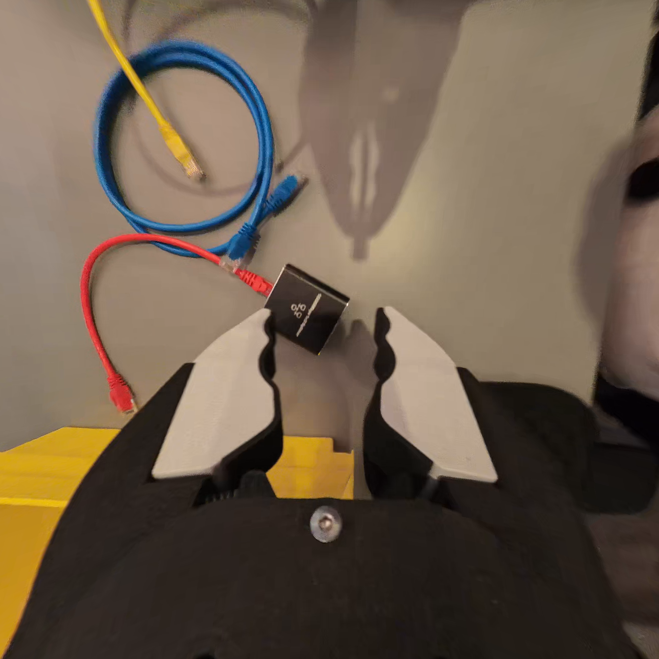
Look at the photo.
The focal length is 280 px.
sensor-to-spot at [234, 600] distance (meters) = 0.041
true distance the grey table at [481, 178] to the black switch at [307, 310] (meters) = 0.164
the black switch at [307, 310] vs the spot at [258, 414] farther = black switch at [307, 310]
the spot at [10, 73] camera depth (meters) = 0.218
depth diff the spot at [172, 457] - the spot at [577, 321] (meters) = -0.155
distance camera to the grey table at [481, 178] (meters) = 0.207
